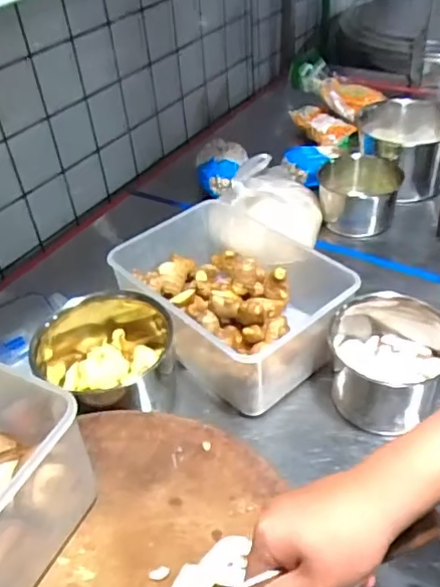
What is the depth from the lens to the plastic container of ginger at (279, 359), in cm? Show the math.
Edge pixels: (178, 213), (310, 377)
Physical span across the view: about 30.3 cm
Apparent span = sqrt((310 - 178)^2 + (377 - 213)^2) = 211 px
Focal length: about 570 px
Depth = focal length * physical span / apparent span = 570 * 30.3 / 211 = 81.9 cm
